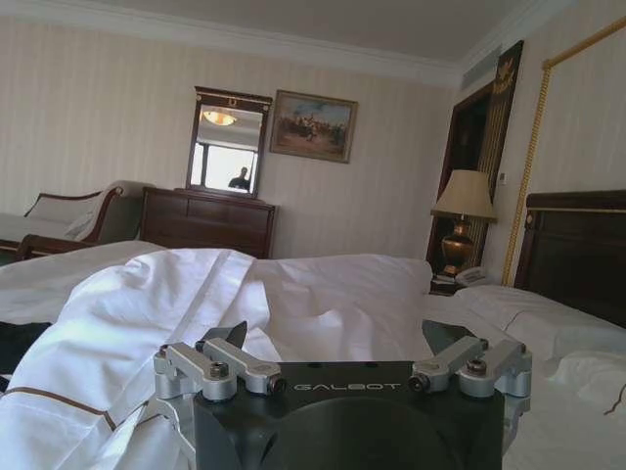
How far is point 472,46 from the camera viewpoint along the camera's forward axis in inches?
125.66

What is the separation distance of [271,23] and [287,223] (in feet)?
5.799

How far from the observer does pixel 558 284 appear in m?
1.780

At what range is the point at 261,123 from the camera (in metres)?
3.599

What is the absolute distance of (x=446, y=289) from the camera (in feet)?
6.906

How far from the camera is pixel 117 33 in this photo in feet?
11.536

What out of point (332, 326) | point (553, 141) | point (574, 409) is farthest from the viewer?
point (553, 141)

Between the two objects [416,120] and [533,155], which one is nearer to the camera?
[533,155]

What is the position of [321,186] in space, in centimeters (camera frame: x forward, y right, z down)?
(370.4, 6.6, -50.8)

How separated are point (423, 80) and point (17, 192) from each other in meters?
3.969

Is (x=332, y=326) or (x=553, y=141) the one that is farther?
(x=553, y=141)

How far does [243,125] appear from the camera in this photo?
11.795ft

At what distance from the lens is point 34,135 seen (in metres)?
3.578

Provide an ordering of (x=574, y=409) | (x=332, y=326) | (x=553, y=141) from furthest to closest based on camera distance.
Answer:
(x=553, y=141), (x=574, y=409), (x=332, y=326)

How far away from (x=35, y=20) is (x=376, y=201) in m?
3.516

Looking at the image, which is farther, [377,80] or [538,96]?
[377,80]

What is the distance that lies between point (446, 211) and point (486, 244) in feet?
1.316

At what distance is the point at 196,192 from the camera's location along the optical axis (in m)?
3.320

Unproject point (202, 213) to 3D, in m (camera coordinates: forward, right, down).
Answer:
(3.258, -0.939, -0.217)

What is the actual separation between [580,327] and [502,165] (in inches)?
60.38

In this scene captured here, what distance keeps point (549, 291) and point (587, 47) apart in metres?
1.208

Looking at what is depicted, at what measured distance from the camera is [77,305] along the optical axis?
44.4 centimetres

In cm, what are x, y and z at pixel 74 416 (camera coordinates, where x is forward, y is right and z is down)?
(31.6, -19.8, 14.6)
